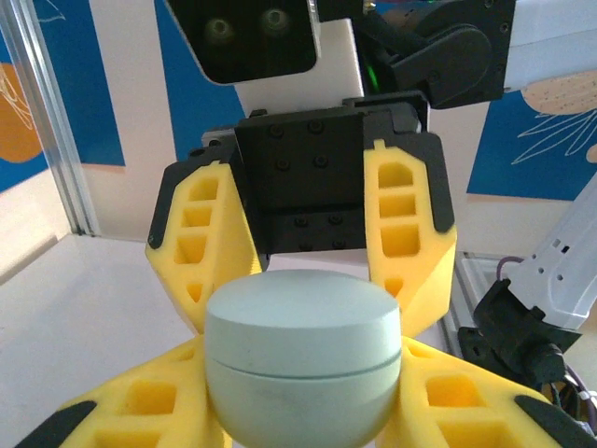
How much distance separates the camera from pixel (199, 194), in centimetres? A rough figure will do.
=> 13 centimetres
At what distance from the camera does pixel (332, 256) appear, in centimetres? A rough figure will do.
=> 70 centimetres
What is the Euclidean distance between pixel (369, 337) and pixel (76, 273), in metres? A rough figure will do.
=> 0.70 metres
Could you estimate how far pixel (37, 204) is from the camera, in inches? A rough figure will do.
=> 27 inches
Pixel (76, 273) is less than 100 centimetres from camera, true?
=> yes
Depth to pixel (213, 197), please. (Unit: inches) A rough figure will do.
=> 5 inches
